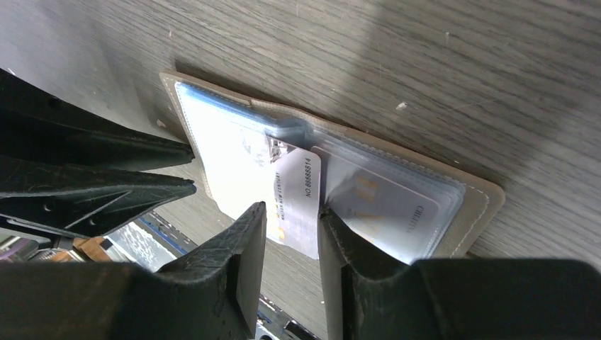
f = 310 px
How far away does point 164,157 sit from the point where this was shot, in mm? Approximately 200 mm.
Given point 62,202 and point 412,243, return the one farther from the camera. Point 62,202.
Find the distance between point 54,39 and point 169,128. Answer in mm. Approximately 116 mm.
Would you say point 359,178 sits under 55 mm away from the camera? No.
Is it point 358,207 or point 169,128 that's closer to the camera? Point 358,207.
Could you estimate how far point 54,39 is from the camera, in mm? Approximately 225 mm.
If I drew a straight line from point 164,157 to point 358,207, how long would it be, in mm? Approximately 134 mm.
